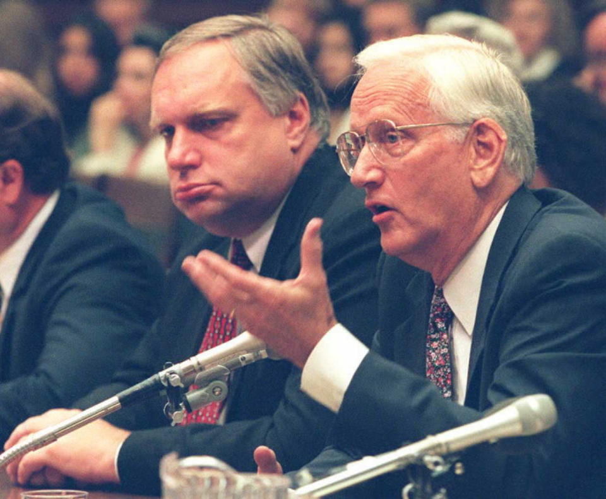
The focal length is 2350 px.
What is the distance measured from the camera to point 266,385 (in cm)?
545

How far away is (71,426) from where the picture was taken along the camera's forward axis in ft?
13.3

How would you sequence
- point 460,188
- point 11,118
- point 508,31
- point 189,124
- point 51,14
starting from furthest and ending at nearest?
point 51,14 → point 508,31 → point 11,118 → point 189,124 → point 460,188

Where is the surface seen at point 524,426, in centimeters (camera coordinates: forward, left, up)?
(310, -29, -23)

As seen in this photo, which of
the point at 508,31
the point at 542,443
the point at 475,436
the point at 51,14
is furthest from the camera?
the point at 51,14

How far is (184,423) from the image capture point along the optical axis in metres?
5.77

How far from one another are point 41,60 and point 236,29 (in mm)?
6880

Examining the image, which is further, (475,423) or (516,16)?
(516,16)

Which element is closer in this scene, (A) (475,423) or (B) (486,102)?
(A) (475,423)

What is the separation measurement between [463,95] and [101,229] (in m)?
2.59

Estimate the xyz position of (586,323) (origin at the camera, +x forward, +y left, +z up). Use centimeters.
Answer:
(405, -49, -13)

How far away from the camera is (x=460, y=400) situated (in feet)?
14.9

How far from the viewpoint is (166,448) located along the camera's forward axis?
5.11 meters

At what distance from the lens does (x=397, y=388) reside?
3793 mm

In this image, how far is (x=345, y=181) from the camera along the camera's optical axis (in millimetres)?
5828

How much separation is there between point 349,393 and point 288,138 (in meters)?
2.18

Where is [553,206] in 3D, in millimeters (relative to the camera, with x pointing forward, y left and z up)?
(4586, -489, 84)

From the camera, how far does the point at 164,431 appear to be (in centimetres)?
523

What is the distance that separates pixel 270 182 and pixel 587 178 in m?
1.19

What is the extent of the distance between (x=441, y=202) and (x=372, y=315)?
0.85 metres

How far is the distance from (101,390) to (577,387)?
87.9 inches

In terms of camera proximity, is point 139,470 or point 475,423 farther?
point 139,470

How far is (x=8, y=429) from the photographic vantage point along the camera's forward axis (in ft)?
20.0
